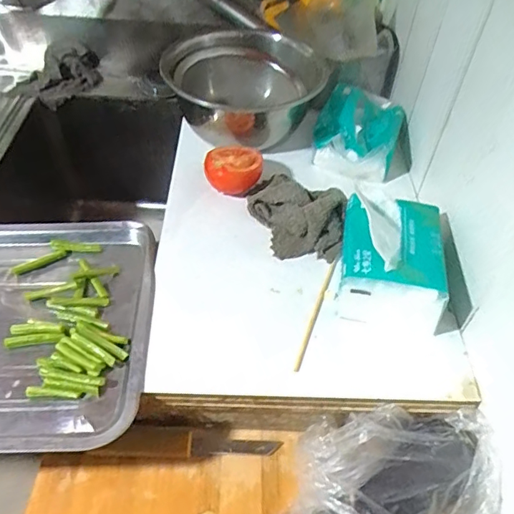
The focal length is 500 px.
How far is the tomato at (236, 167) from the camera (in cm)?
58.7
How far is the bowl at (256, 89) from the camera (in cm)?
65.0
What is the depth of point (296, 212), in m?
0.53
